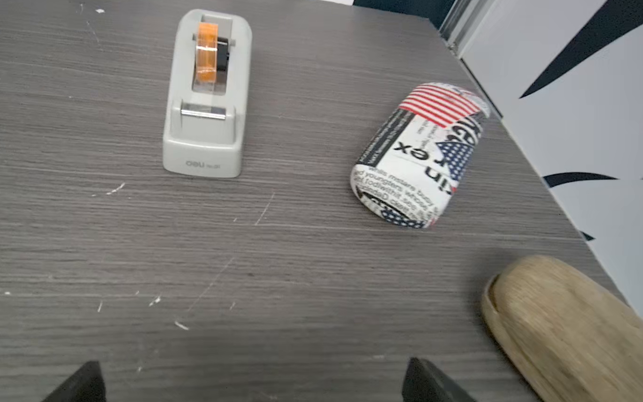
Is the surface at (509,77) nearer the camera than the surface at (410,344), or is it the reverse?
The surface at (410,344) is closer.

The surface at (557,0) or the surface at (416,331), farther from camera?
The surface at (557,0) is further away.

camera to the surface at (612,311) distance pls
19.1 cm.

